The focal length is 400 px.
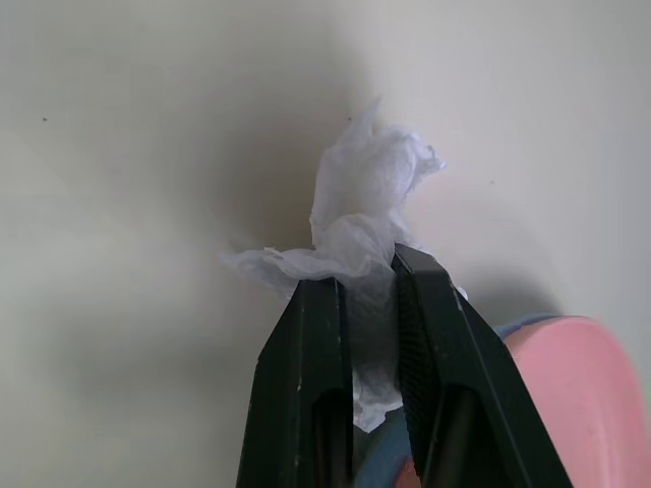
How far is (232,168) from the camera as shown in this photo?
106mm

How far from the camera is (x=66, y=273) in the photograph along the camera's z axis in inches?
3.58

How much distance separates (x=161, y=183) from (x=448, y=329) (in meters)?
0.074

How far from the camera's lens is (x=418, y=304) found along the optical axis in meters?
0.069

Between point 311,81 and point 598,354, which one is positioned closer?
point 311,81

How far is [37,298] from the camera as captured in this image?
88mm

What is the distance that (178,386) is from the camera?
9.5cm

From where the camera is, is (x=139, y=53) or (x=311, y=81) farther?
(x=311, y=81)

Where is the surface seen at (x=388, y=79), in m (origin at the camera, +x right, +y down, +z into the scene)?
(0.024, -0.057, 0.140)

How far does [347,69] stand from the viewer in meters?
0.130

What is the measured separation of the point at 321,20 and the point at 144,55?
5.7 centimetres

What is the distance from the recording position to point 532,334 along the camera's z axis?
0.156m

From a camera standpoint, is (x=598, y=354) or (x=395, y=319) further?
(x=598, y=354)

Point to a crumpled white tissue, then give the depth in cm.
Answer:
(371,194), 9.6 cm

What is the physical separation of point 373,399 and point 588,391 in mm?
160

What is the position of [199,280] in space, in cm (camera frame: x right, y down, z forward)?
(-3.0, 0.9, 10.0)

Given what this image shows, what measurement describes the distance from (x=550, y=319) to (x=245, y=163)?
0.135 meters

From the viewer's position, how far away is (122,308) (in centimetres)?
9.5
